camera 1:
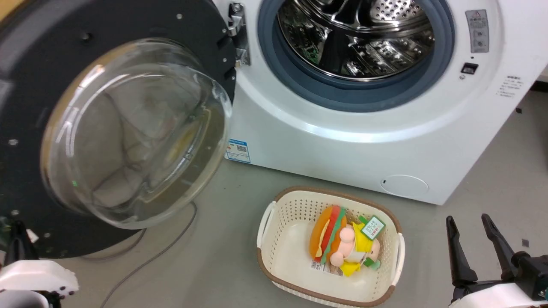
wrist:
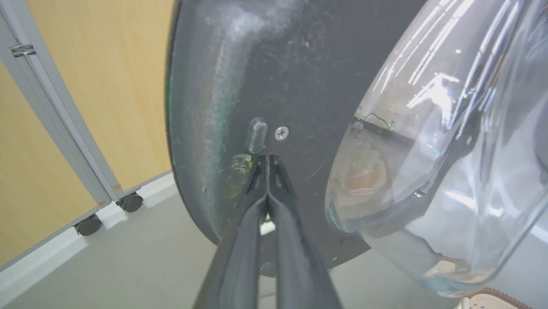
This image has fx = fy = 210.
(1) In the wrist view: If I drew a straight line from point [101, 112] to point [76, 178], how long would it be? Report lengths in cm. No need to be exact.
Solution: Around 23 cm
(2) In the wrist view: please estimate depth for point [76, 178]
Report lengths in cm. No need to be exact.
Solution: Around 63 cm
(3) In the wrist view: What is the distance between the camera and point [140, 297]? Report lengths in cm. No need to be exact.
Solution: Around 52 cm
